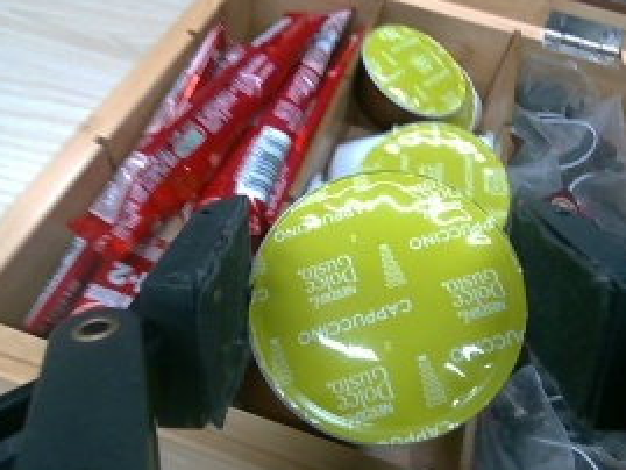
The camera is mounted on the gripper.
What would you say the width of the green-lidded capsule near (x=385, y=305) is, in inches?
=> 1.8
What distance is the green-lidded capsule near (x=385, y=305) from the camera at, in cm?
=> 8.0
